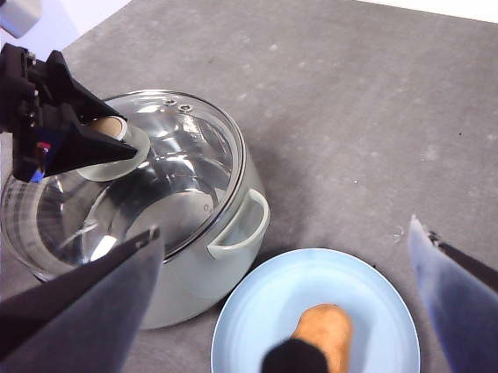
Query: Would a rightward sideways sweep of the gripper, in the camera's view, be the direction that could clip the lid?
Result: no
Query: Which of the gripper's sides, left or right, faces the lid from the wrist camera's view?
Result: left
